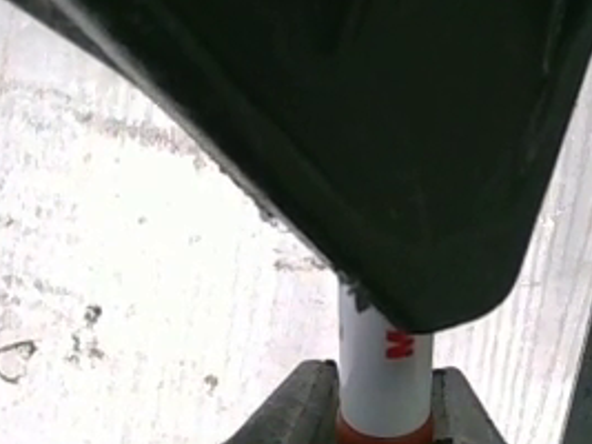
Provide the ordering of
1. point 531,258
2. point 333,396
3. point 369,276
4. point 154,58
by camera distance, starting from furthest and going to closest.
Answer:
point 531,258
point 333,396
point 369,276
point 154,58

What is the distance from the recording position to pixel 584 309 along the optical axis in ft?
0.81

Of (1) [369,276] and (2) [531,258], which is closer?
(1) [369,276]

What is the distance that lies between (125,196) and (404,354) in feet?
0.52

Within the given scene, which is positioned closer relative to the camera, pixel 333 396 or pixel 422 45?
pixel 422 45

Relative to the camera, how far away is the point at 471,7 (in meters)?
0.07

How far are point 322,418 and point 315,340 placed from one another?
13.5cm

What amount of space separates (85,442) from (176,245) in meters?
0.06

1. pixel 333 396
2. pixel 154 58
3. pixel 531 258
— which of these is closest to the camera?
pixel 154 58

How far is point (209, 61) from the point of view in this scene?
0.06 m

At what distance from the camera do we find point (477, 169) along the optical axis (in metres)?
0.07

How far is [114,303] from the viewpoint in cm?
25.3

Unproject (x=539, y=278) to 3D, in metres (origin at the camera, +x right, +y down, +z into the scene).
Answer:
(0.064, 0.015, 0.246)

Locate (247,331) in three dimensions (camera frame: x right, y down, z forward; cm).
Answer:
(-1.2, 2.9, 25.2)

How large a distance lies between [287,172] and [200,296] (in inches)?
7.47

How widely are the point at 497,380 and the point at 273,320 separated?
6.1 centimetres

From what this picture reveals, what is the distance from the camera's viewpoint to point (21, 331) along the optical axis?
256 millimetres

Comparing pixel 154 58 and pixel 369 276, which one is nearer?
pixel 154 58

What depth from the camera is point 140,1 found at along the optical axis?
5.2cm

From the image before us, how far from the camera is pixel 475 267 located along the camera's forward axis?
3.21 inches

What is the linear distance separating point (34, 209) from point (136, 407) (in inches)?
2.23

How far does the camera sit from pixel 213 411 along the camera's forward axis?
0.25 m

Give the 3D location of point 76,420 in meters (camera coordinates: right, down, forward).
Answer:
(-0.056, 0.052, 0.257)
